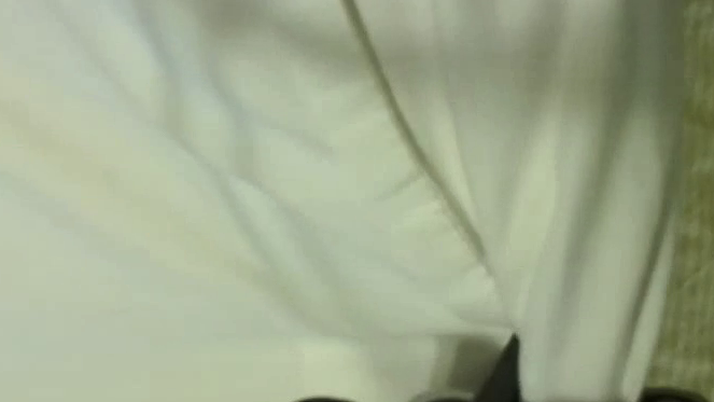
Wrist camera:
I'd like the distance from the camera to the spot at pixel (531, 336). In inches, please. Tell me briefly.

Somewhere near 5.5 in.

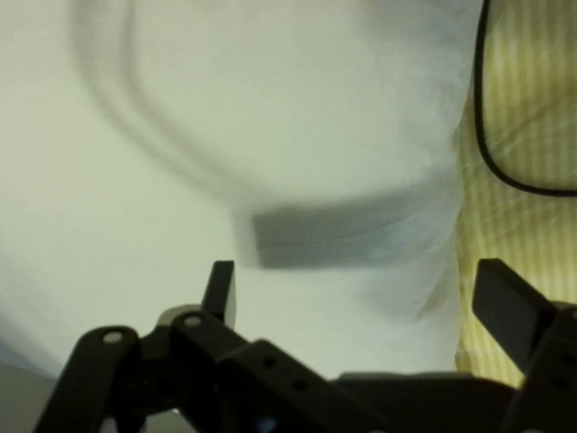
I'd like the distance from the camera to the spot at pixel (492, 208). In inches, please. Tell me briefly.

Somewhere near 13.4 in.

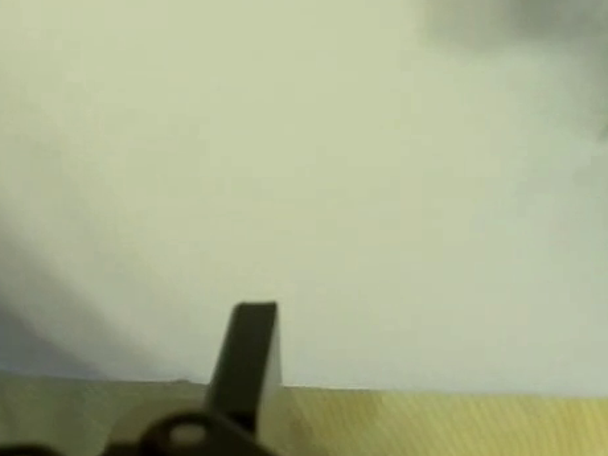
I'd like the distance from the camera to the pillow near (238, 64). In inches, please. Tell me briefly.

Somewhere near 14.6 in.

